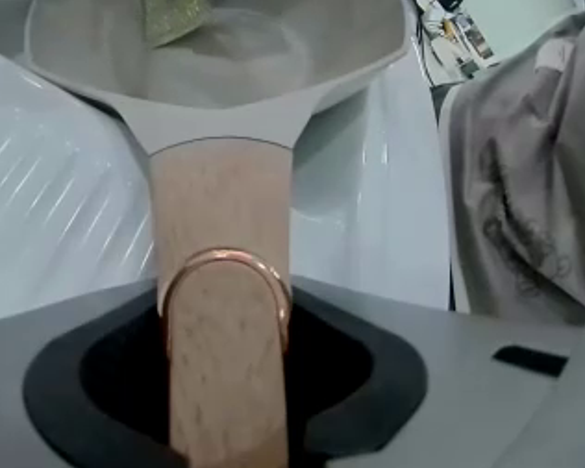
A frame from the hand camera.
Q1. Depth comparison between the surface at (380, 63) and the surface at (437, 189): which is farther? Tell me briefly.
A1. The surface at (437, 189) is the more distant one.

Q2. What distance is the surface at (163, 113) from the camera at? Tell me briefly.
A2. Somewhere near 96 mm.

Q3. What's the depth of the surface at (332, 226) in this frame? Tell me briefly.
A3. Roughly 146 mm from the viewpoint.

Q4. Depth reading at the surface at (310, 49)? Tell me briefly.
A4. Maybe 231 mm.

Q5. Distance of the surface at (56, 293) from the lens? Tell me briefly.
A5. It's roughly 84 mm from the lens.

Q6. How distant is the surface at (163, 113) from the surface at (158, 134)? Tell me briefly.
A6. roughly 11 mm

